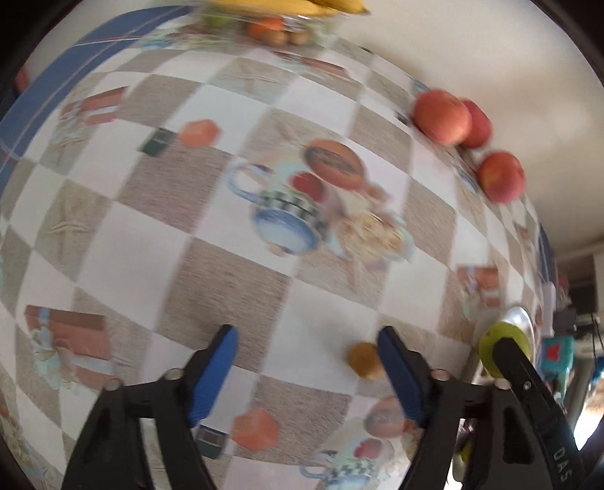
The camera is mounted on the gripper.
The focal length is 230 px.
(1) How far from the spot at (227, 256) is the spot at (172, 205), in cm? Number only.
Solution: 4.9
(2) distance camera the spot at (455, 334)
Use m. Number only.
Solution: 0.178
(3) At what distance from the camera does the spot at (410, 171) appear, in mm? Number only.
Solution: 185
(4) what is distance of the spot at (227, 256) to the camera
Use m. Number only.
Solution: 0.130
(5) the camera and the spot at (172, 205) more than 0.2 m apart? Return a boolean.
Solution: false
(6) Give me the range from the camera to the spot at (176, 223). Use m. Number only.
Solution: 0.123
